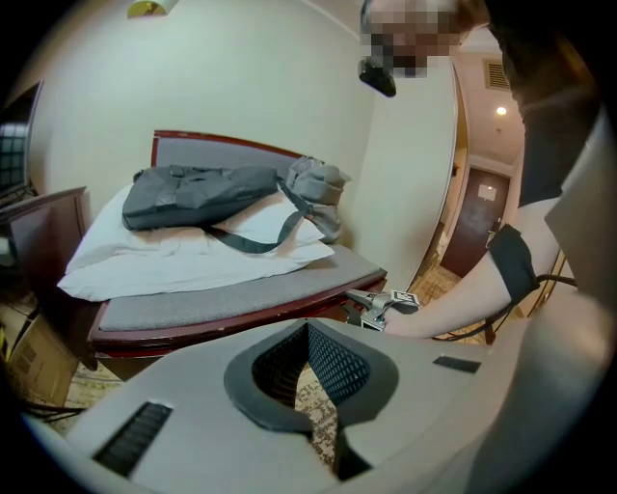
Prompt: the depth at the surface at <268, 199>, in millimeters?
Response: 462

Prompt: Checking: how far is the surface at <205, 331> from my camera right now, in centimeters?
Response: 20.6

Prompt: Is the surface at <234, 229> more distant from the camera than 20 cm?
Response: yes

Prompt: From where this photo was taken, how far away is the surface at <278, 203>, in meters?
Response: 0.467

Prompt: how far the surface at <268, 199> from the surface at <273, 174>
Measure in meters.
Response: 0.082

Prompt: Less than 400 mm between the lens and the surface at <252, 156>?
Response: no

